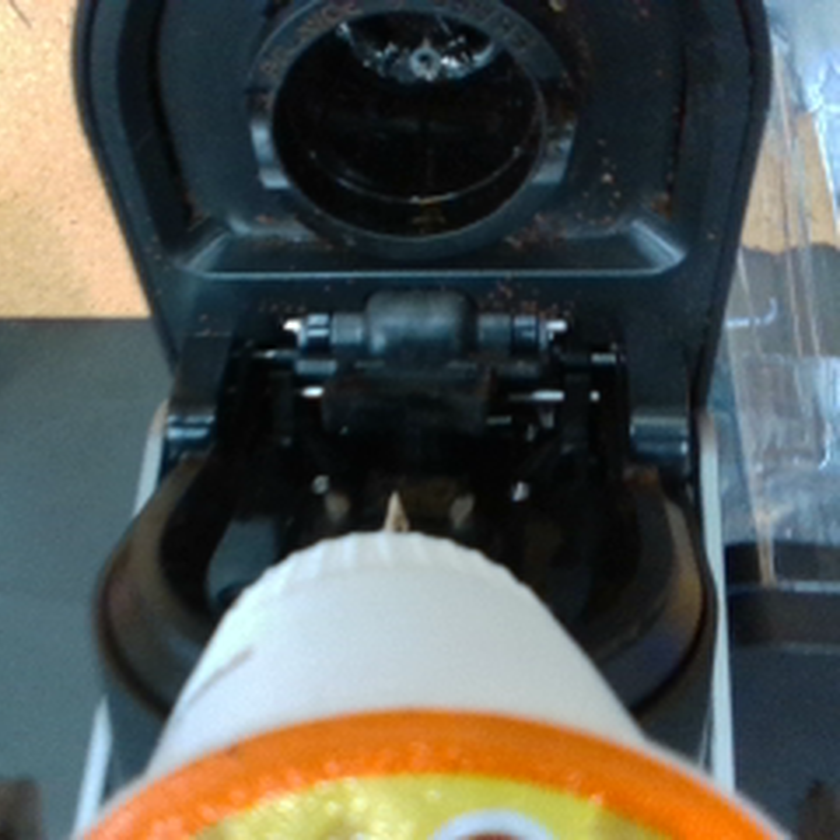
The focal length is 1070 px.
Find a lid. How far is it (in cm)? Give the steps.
Location: (309, 155)
Edges: (117, 203), (743, 203)
Span in the image = 743 - 117 = 626 px
Physical span ~ 11.7 cm
Depth = focal length * physical span / span in the image = 1070 * 11.7 / 626 = 20.0 cm
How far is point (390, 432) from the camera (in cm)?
21.1
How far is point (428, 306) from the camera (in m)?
0.219
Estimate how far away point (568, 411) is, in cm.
22.7
